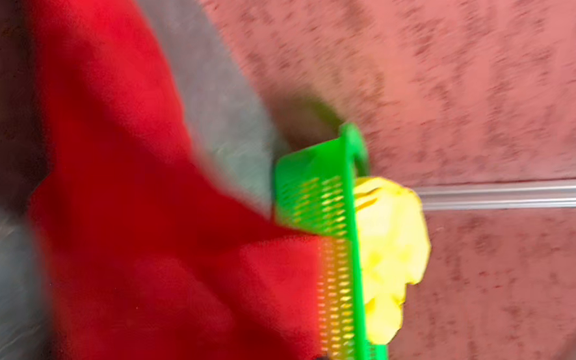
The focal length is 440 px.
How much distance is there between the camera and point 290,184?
1.887ft

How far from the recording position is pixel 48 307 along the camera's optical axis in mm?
190

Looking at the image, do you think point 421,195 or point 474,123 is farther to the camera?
point 421,195

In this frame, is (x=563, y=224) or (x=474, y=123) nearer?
(x=474, y=123)

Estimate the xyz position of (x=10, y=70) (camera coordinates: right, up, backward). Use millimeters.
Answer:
(-122, 45, -169)

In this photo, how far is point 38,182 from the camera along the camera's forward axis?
0.603 feet

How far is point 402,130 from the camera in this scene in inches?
27.81

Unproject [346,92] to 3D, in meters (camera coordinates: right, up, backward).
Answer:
(0.068, 0.106, -0.606)

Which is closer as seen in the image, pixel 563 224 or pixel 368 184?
pixel 368 184

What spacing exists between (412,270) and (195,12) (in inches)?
19.62

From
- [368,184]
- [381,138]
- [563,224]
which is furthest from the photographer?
[563,224]

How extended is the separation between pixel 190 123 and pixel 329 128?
1.212 ft

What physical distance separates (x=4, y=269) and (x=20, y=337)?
0.030 metres

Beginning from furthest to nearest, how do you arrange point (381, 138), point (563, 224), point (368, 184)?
1. point (563, 224)
2. point (381, 138)
3. point (368, 184)

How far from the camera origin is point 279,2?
0.447 meters

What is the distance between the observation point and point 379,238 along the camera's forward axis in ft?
2.229

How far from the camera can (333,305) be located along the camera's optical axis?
1.742 ft

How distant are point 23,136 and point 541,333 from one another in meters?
0.860

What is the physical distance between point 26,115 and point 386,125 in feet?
1.870

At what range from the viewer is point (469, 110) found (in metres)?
0.653

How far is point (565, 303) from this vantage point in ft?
2.811

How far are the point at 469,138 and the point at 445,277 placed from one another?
0.271 meters

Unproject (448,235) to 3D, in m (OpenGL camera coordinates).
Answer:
(0.266, -0.087, -0.919)
